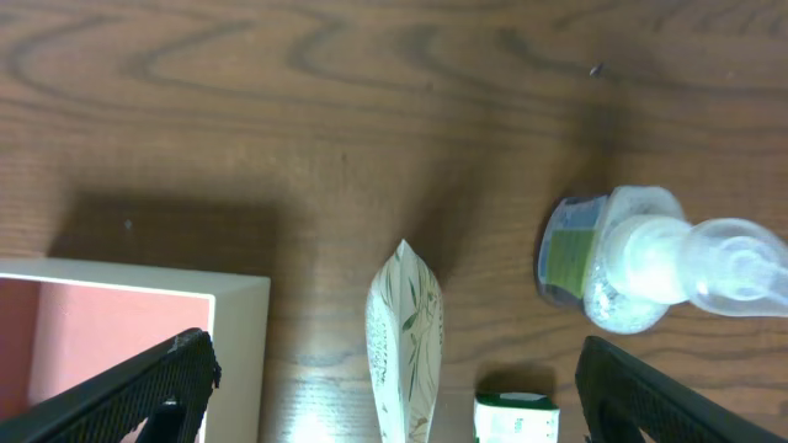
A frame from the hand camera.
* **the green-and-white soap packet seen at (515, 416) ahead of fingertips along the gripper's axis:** 12.1 centimetres
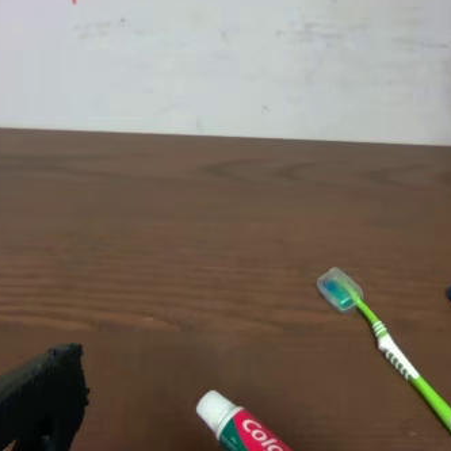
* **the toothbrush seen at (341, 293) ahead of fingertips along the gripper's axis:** 21.1 centimetres
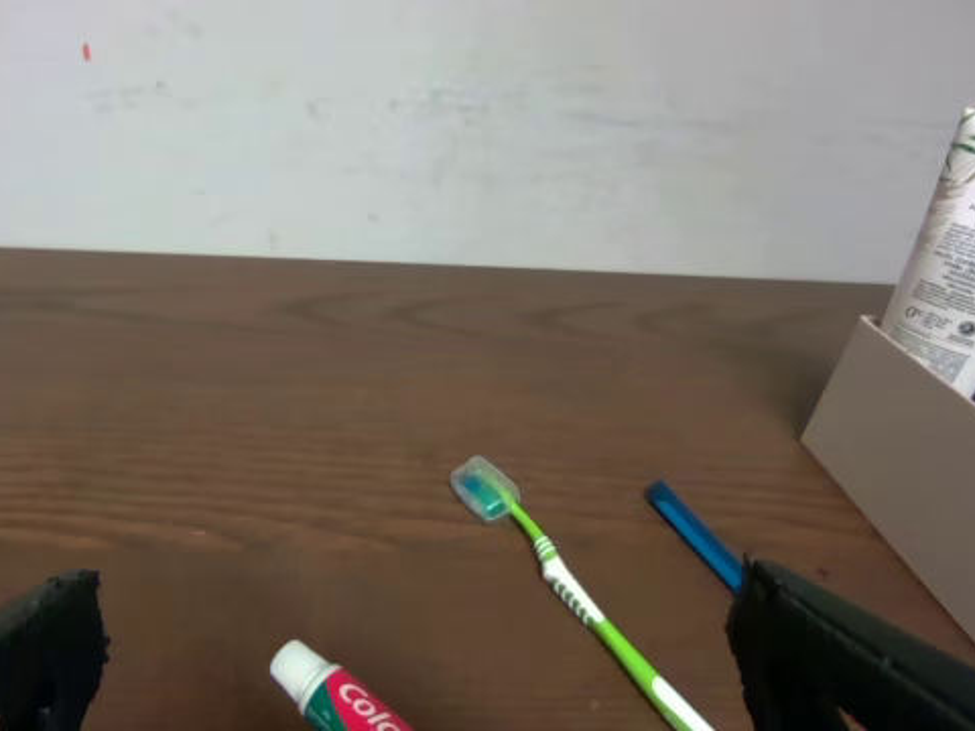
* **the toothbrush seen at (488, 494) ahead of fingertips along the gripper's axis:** 20.7 centimetres
